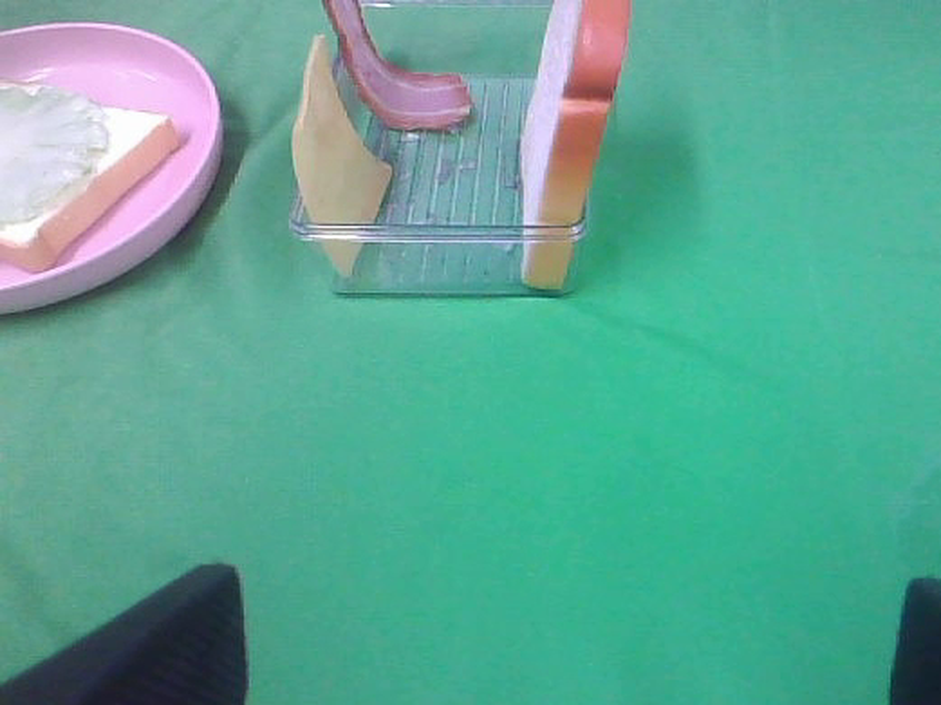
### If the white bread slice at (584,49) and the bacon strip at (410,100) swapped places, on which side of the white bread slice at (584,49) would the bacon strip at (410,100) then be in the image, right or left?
Right

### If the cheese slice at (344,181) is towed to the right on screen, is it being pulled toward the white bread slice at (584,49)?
Yes

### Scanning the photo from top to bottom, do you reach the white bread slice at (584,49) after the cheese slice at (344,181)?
No

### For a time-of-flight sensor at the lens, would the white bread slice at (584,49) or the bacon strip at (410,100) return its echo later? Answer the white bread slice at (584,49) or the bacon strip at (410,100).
The bacon strip

